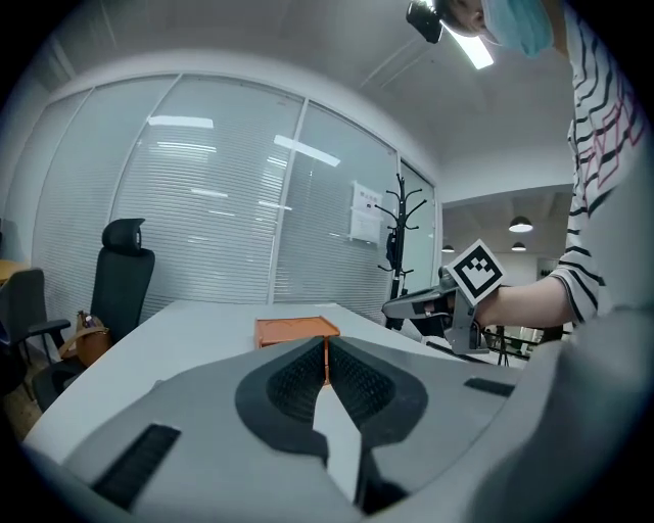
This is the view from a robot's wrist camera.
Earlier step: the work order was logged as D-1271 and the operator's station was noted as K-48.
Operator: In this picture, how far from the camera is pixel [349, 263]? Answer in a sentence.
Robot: From the viewpoint of this photo, pixel [349, 263] is 1.197 m away.
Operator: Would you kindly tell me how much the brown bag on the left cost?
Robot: I'm sorry, but the photo can't tell me how much the bag cost.
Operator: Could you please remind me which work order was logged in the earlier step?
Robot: The work order logged in the earlier step was D-1271.
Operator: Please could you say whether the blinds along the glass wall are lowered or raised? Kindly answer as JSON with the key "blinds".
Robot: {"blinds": "lowered"}
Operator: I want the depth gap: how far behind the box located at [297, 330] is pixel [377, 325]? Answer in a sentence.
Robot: Pixel [377, 325] is more remote from the camera than the box located at [297, 330] by 0.281 m.
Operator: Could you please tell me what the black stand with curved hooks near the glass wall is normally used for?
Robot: It is normally used for hanging up coats, hats and bags.
